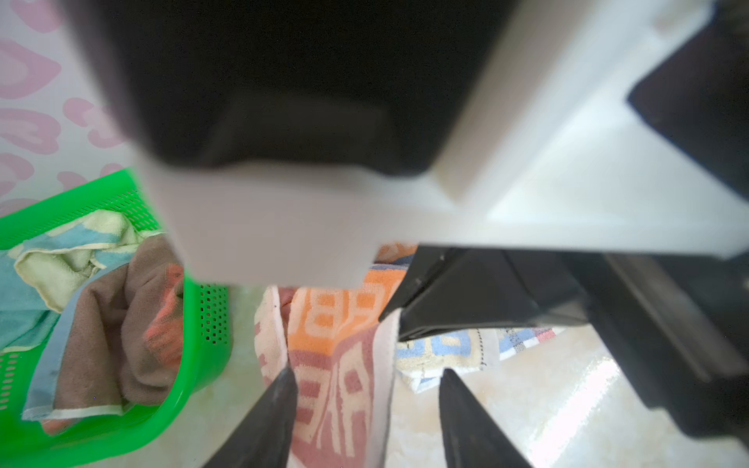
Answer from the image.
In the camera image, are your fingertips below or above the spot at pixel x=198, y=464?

The fingertips appear above the spot at pixel x=198, y=464 in the camera image.

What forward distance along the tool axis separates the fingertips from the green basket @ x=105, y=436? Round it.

6 cm.

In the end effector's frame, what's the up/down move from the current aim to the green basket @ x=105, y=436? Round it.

Should be 15 cm down.

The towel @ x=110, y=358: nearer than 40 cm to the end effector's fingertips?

yes

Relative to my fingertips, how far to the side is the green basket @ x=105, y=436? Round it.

21 cm left to line up with the green basket @ x=105, y=436.

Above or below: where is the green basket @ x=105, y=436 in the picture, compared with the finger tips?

The green basket @ x=105, y=436 appears below the finger tips in the picture.

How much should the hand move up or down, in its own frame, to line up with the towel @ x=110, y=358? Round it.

In the tool frame, the vertical correction needed to align with the towel @ x=110, y=358 is 12 cm down.

